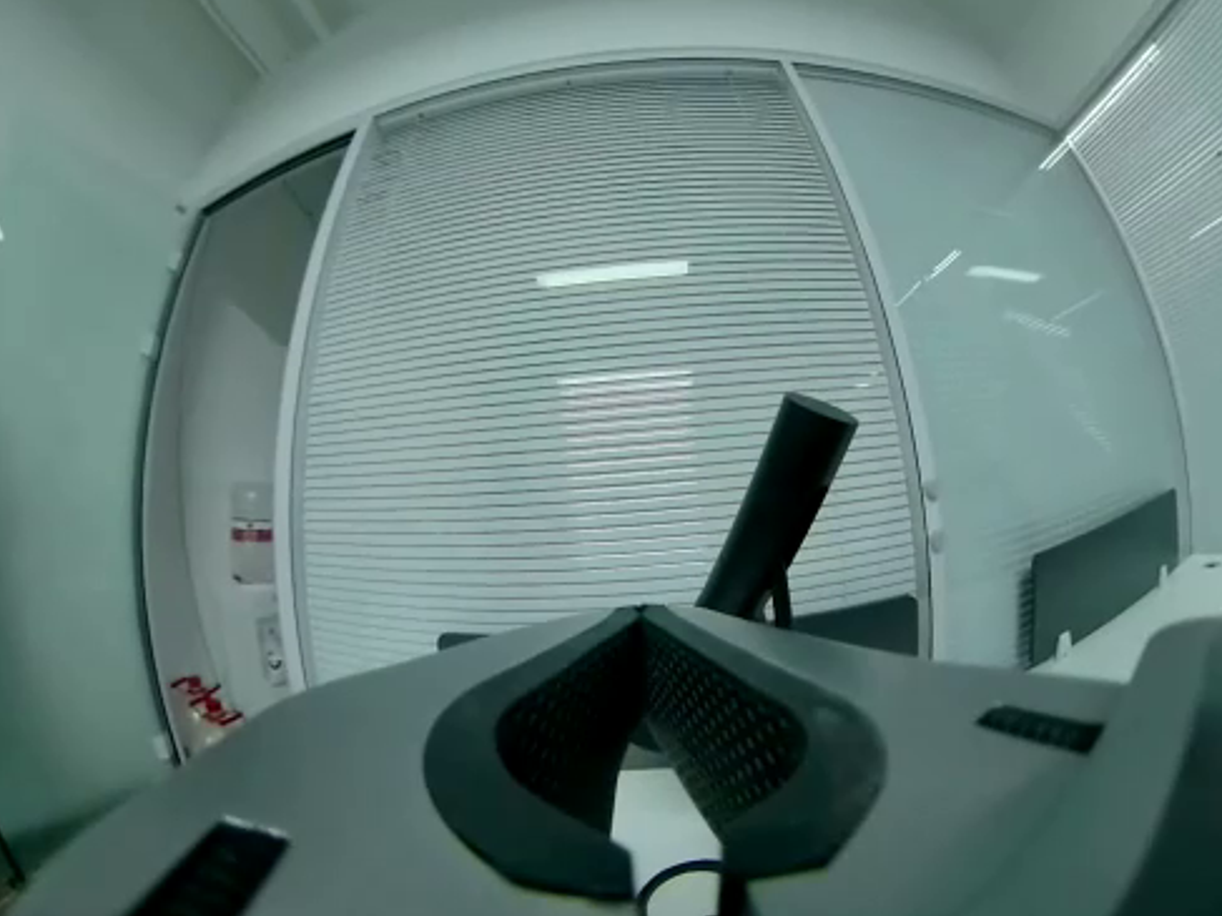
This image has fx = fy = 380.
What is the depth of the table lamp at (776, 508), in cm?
23.0
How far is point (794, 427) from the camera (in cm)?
19.9
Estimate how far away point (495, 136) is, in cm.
78.2
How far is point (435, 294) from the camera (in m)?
0.69
